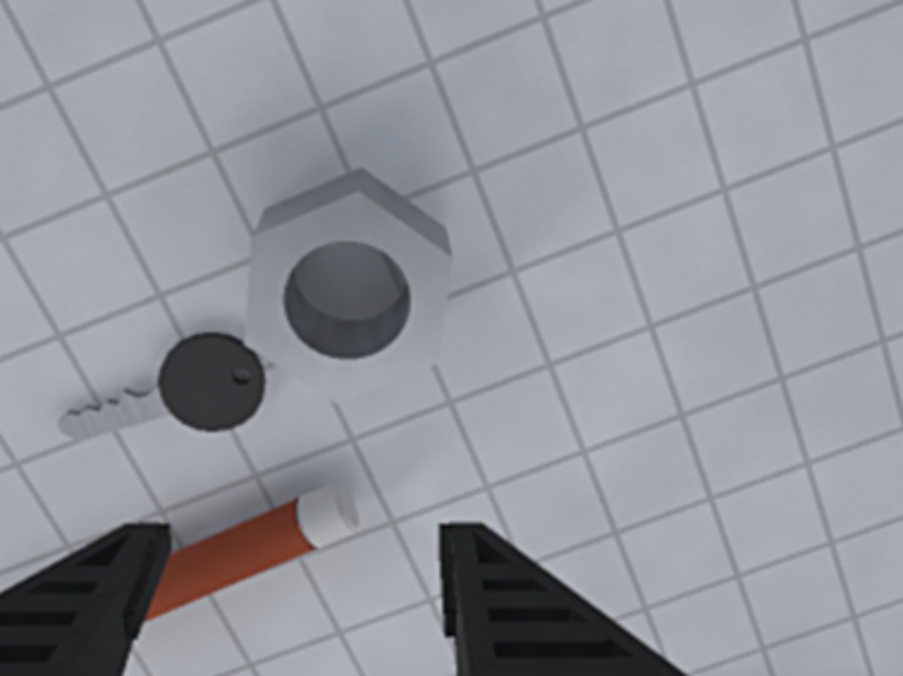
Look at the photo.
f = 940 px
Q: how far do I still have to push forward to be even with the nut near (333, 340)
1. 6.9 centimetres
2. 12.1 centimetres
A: 1
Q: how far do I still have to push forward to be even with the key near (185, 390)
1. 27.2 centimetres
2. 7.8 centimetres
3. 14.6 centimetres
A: 2
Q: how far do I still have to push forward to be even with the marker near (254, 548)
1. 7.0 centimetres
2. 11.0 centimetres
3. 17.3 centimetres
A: 1
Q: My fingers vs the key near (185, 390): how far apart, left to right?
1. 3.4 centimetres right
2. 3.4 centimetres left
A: 2
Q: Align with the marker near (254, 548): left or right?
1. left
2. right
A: 1
